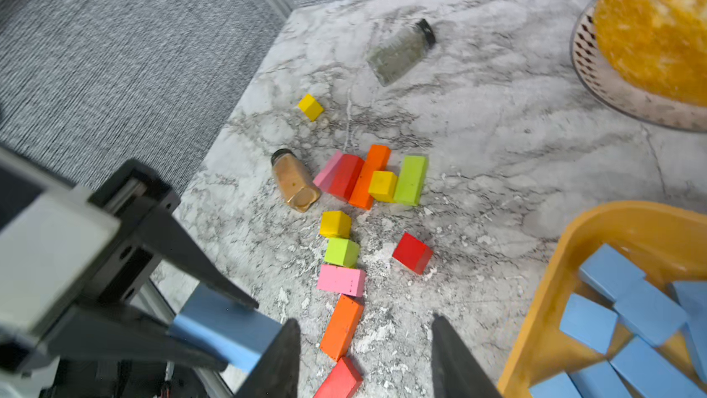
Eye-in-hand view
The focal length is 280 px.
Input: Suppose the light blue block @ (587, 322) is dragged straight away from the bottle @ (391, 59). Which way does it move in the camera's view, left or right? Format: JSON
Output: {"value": "right"}
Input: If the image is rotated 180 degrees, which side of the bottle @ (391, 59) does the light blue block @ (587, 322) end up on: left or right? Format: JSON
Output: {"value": "left"}
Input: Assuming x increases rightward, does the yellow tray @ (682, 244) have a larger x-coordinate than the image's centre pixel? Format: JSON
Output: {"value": "yes"}
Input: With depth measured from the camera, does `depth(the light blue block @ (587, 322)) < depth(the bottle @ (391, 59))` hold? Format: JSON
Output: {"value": "yes"}
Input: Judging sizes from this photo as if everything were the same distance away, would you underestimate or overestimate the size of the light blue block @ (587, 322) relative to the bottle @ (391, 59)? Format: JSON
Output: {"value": "overestimate"}
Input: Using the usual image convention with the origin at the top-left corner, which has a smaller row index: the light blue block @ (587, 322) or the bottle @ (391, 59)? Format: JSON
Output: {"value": "the bottle"}
